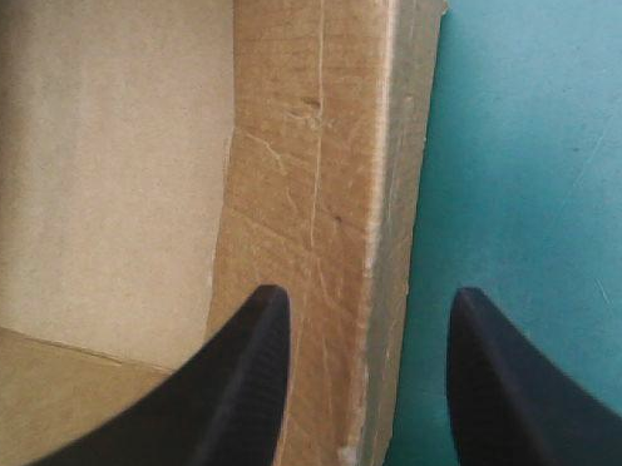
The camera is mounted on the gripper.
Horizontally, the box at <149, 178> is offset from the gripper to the left.
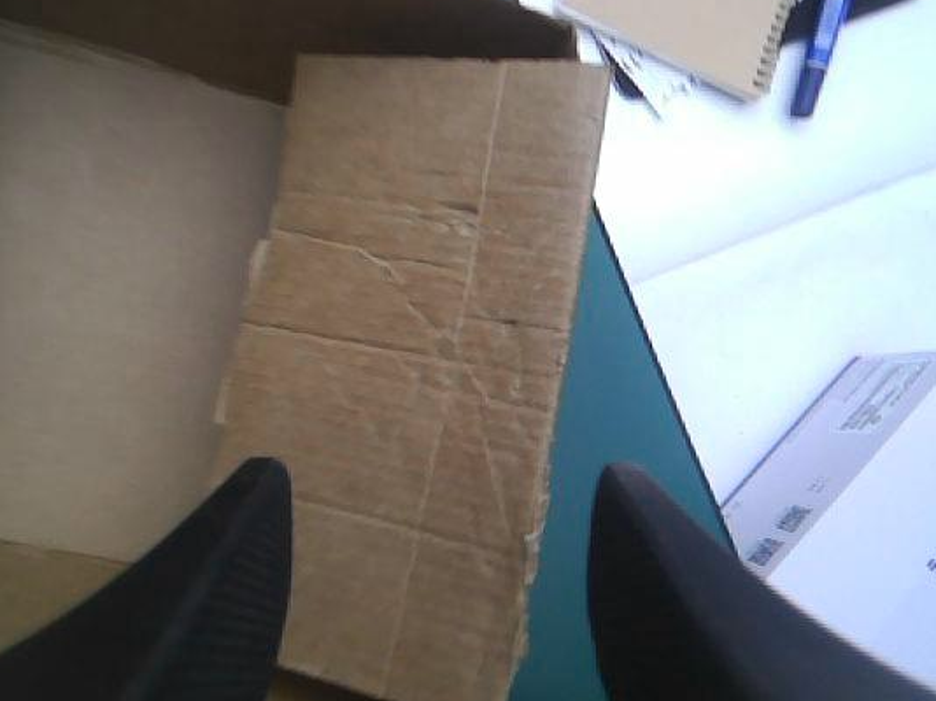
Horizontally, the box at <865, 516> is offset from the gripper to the right.
